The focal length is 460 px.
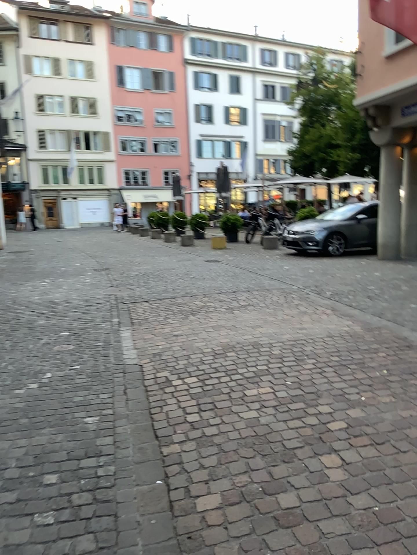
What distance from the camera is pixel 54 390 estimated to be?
3.54 metres

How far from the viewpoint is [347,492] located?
207 cm

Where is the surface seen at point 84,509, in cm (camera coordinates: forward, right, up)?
(211, -56, -109)

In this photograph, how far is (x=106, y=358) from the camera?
4328 mm

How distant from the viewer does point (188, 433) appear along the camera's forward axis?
2.76m

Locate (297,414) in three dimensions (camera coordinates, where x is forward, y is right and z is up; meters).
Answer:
(2.87, 0.56, -0.89)

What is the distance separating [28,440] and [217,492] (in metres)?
1.27

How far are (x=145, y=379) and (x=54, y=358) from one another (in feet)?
3.71

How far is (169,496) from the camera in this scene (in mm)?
2180

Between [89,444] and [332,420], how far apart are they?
1.44 metres

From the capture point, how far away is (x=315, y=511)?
6.45 feet

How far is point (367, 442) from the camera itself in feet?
8.12

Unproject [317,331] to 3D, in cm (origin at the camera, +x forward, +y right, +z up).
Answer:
(468, 111, -61)

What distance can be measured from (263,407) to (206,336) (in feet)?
5.98

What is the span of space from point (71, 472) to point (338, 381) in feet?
6.30

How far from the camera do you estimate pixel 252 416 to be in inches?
114

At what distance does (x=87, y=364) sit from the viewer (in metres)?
4.15
